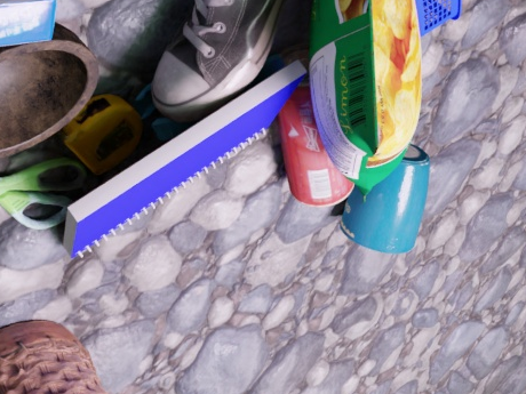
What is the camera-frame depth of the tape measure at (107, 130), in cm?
84.8
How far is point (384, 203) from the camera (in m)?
1.099
